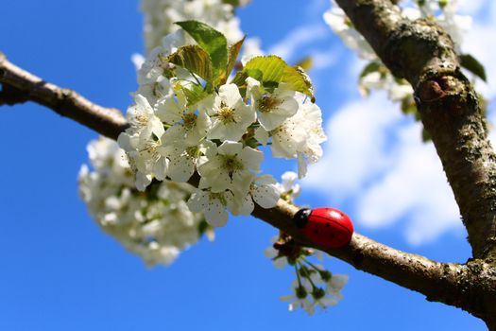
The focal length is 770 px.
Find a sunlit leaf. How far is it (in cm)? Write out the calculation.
Pixel: (209, 43)
Endpoints: (192, 21), (226, 67)
Size in pixels = sqrt((226 - 192)^2 + (67 - 21)^2) = 57 px
Actual size: about 2.8 cm
Depth = focal length * actual size / size in pixels = 770 * 2.8 / 57 = 37.8 cm
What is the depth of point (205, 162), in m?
0.36
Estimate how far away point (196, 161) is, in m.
0.37
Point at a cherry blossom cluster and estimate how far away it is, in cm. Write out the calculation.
Pixel: (216, 134)
Endpoints: (128, 113), (320, 155)
Size in pixels = sqrt((320 - 128)^2 + (155 - 113)^2) = 197 px
Actual size: about 9.5 cm
Depth = focal length * actual size / size in pixels = 770 * 9.5 / 197 = 37.1 cm
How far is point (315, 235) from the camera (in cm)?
38.5
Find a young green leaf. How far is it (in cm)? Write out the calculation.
Pixel: (275, 75)
Endpoints: (243, 68), (311, 82)
Size in pixels = sqrt((311 - 243)^2 + (82 - 68)^2) = 69 px
Actual size: about 3.3 cm
Depth = focal length * actual size / size in pixels = 770 * 3.3 / 69 = 36.8 cm
